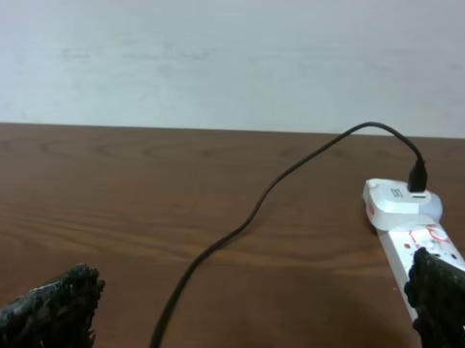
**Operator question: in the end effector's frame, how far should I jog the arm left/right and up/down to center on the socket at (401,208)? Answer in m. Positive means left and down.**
(-0.157, 0.092)

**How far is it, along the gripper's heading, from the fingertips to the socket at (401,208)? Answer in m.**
0.200

